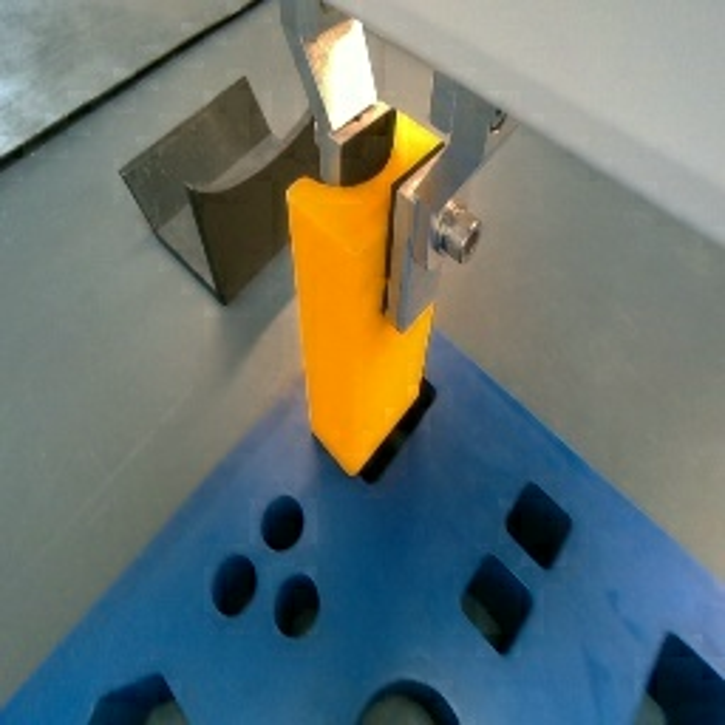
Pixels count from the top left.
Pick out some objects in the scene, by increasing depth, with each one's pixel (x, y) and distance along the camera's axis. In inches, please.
- blue board with holes: [488, 573], 7.6 in
- dark grey plastic bracket: [213, 188], 10.1 in

